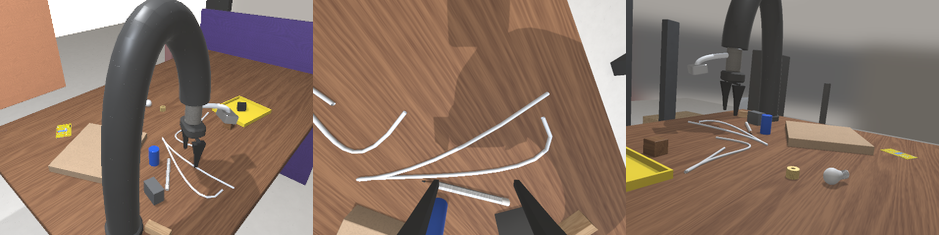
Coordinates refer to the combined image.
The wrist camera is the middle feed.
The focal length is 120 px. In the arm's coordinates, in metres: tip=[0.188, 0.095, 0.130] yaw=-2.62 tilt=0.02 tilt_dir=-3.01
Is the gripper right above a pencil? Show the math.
Pencil: at (471, 193)
Going straight down, the gripper lands at: (473, 156)
Gap right in the picture ≈ -0.002 m
Gap up in the picture ≈ -0.062 m
Picture right, in the arm's axes = (cos(yaw), sin(yaw)) = (cos(-2.62), sin(-2.62)) = (-0.867, -0.498)
Picture up, in the arm's axes = (-sin(yaw), cos(yaw)) = (0.498, -0.867)
Move = gap right × picture right + gap up × picture up = -0.002 × (-0.867, -0.498) + (-0.062) × (0.498, -0.867) = (-0.029, 0.055) m
New position = tip + move = (0.188, 0.095) + (-0.029, 0.055) = (0.159, 0.150) m
Distance to move = √((-0.029)² + 0.055²) = 0.062 m
Lined up (within 0.02 m)? 0.062 ≥ 0.02, so no
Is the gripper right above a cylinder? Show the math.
Cylinder: at (437, 217)
Going straight down, the gripper lands at: (473, 156)
Gap right in the picture ≈ -0.051 m
Gap up in the picture ≈ -0.081 m
Picture right, in the arm's axes = (cos(yaw), sin(yaw)) = (cos(-2.62), sin(-2.62)) = (-0.867, -0.498)
Picture up, in the arm's axes = (-sin(yaw), cos(yaw)) = (0.498, -0.867)
Move = gap right × picture right + gap up × picture up = -0.051 × (-0.867, -0.498) + (-0.081) × (0.498, -0.867) = (0.004, 0.096) m
New position = tip + move = (0.188, 0.095) + (0.004, 0.096) = (0.192, 0.191) m
Distance to move = √(0.004² + 0.096²) = 0.096 m
Lined up (within 0.02 m)? 0.096 ≥ 0.02, so no
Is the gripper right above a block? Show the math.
Block: at (512, 222)
Going straight down, the gripper lands at: (473, 156)
Gap right in the picture ≈ 0.066 m
Gap up in the picture ≈ -0.110 m
Picture right, in the arm's axes = (cos(yaw), sin(yaw)) = (cos(-2.62), sin(-2.62)) = (-0.867, -0.498)
Picture up, in the arm's axes = (-sin(yaw), cos(yaw)) = (0.498, -0.867)
Move = gap right × picture right + gap up × picture up = 0.066 × (-0.867, -0.498) + (-0.110) × (0.498, -0.867) = (-0.112, 0.063) m
New position = tip + move = (0.188, 0.095) + (-0.112, 0.063) = (0.076, 0.158) m
Distance to move = √((-0.112)² + 0.063²) = 0.129 m
Lined up (within 0.02 m)? 0.129 ≥ 0.02, so no
